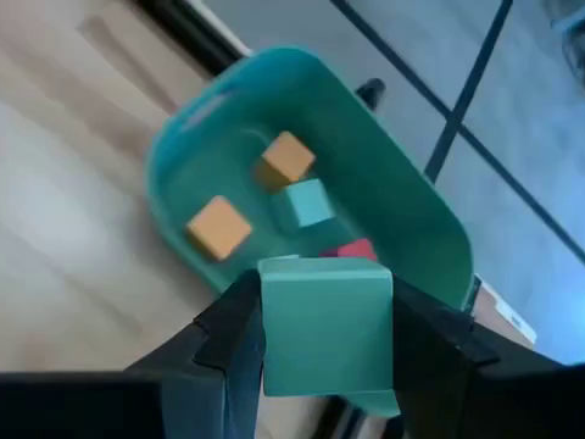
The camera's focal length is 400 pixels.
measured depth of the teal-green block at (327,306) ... 9.1 centimetres
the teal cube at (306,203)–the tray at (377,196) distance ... 5.8 centimetres
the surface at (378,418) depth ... 29.0 centimetres
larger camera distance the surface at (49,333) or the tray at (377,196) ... The tray at (377,196)
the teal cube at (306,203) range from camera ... 28.4 centimetres
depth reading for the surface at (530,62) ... 141.1 centimetres
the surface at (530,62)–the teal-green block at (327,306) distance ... 166.9 centimetres
